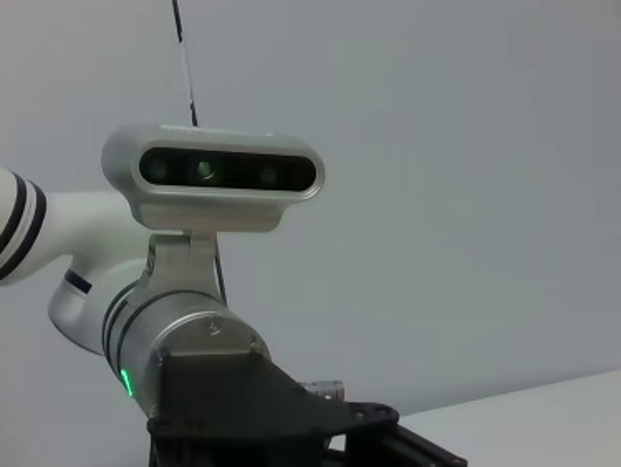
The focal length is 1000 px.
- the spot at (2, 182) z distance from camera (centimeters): 53.0
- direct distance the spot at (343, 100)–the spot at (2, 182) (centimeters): 40.2
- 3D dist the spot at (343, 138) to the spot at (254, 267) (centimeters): 13.7
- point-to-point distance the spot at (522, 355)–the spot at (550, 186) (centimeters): 15.7
